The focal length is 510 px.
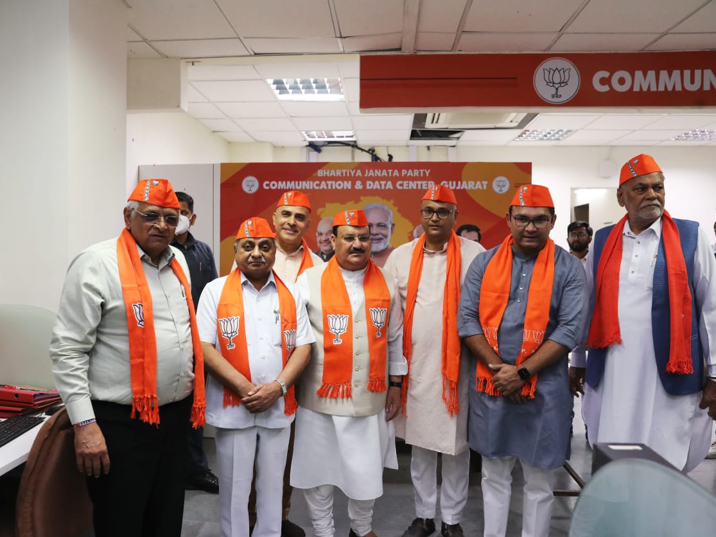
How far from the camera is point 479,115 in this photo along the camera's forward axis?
555 centimetres

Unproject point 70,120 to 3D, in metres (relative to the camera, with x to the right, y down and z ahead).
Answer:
(-1.55, -0.80, 2.68)

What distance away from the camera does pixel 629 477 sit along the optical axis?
35.8 inches

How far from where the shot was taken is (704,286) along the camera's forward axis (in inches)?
91.4

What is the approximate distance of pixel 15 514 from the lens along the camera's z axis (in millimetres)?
1913

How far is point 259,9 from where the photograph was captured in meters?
3.35

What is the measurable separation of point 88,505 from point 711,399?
2.81 m

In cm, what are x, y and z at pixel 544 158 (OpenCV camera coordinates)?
(328, -193, 899)

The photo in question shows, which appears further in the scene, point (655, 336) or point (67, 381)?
point (655, 336)

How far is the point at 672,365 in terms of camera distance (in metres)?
2.26

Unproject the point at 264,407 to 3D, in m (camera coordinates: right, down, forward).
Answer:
(-0.40, 0.60, 2.17)

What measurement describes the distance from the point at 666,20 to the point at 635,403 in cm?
277

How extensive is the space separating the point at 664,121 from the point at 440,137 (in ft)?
10.2

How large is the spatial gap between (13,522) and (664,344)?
294 centimetres

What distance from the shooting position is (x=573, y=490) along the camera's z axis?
3162 mm

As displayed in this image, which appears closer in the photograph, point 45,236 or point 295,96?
point 45,236

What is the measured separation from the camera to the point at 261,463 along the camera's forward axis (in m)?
2.28

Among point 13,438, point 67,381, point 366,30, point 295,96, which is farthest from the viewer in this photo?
point 295,96

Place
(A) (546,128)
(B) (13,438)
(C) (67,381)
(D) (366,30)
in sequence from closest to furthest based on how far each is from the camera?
(C) (67,381) < (B) (13,438) < (D) (366,30) < (A) (546,128)

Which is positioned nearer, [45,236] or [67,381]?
[67,381]

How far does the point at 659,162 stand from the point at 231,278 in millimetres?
9027

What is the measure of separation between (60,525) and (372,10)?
3364mm

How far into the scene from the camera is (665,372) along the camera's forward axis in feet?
7.57
